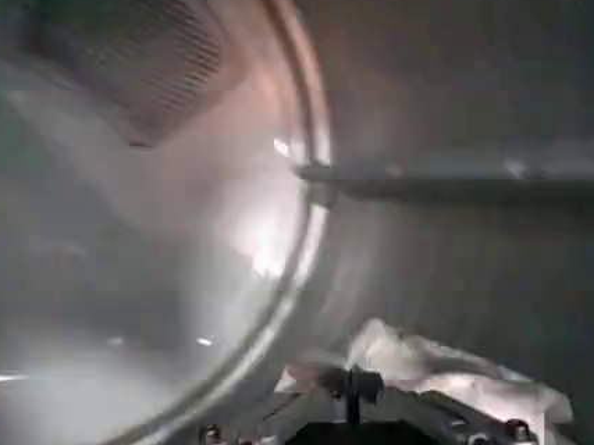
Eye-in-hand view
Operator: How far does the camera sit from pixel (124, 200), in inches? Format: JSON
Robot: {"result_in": 21.3}
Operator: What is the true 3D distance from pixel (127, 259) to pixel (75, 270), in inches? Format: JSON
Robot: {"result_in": 2.2}
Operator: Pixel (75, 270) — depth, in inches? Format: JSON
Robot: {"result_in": 21.2}
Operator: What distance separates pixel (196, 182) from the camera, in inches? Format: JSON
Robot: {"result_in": 22.1}
